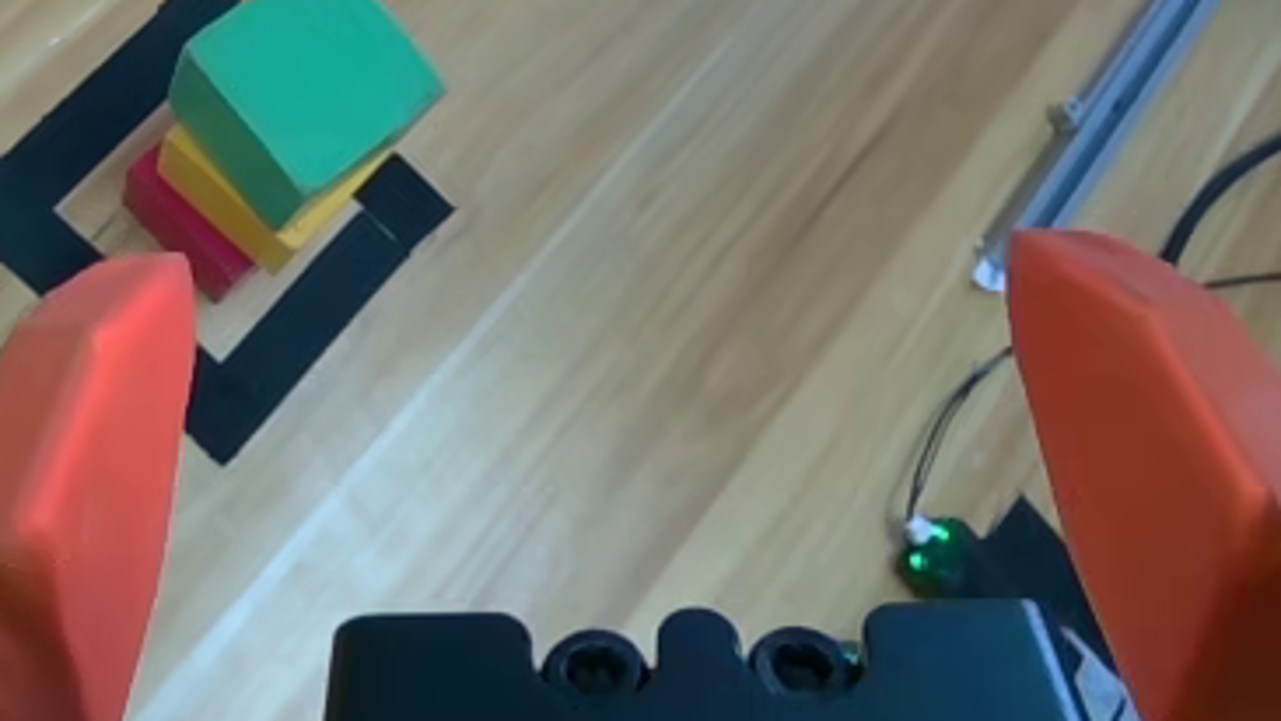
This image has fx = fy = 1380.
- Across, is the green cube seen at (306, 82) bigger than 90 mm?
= No
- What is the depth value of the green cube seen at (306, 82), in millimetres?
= 286
